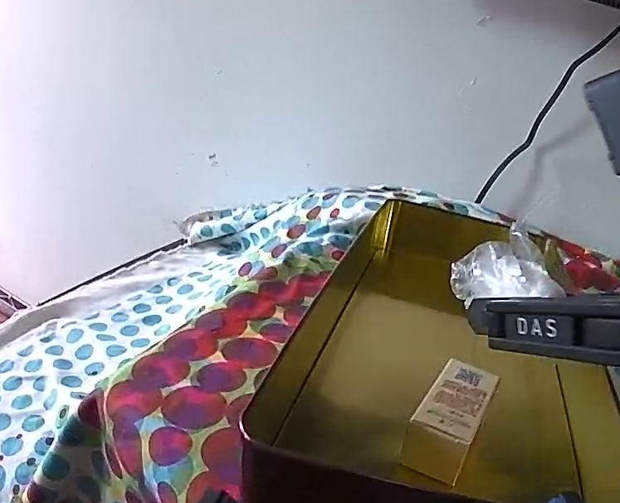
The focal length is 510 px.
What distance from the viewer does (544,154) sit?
0.55 meters

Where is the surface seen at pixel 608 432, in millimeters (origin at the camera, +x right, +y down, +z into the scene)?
(134, 78, 191)

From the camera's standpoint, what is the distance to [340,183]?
701 millimetres

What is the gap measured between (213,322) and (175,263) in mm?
455

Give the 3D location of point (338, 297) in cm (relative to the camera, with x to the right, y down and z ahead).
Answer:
(1.8, 2.9, 32.3)

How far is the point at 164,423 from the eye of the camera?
9.31 inches

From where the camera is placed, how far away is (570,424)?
0.818 feet

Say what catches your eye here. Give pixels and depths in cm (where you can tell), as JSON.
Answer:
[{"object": "long gold tin box", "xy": [316, 349]}, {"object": "small beige carton", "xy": [455, 419], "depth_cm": 20.9}]

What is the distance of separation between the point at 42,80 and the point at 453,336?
43.20 inches

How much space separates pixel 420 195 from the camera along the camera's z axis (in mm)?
585

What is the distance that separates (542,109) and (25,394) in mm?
640

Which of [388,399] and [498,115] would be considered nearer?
[388,399]

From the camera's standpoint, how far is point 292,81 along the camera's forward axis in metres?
0.70

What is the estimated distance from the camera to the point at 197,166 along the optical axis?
82.8 cm

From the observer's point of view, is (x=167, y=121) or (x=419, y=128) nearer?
(x=419, y=128)

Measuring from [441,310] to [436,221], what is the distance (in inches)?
4.16

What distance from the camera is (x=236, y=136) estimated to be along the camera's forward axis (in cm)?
77.1

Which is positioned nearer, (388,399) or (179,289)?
(388,399)
